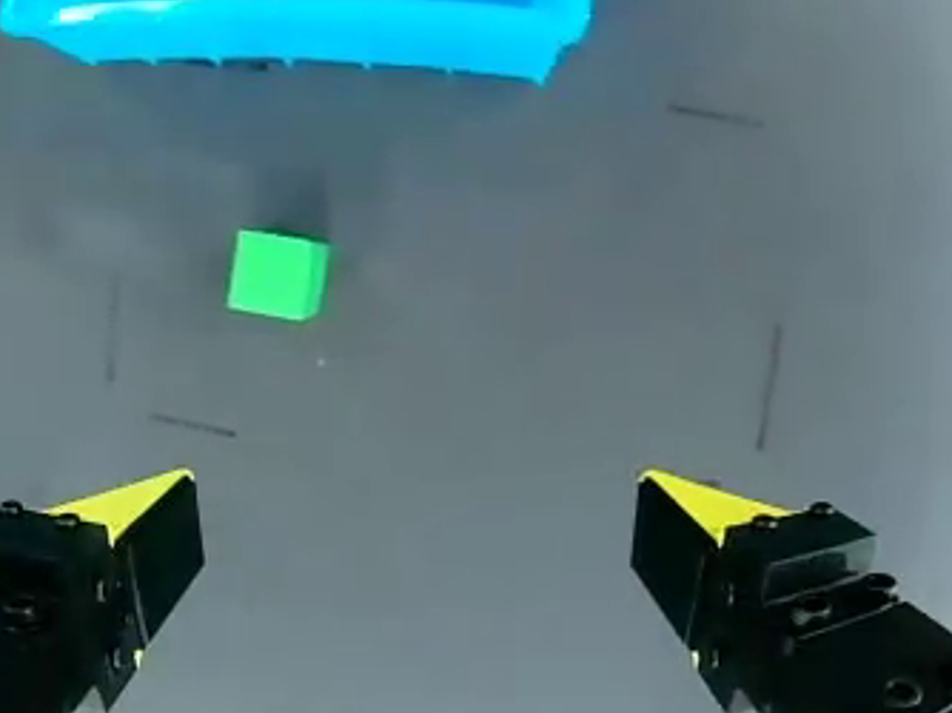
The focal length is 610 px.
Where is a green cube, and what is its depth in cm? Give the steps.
Position in the image: (277, 272)
Opposite edges: (272, 314), (284, 235)
Size in pixels = sqrt((284 - 272)^2 + (314 - 235)^2) = 80 px
Actual size ≈ 3.0 cm
Depth = focal length * actual size / size in pixels = 610 * 3.0 / 80 = 22.9 cm
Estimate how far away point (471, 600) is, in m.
0.24
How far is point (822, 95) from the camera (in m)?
0.23
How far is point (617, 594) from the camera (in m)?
0.24
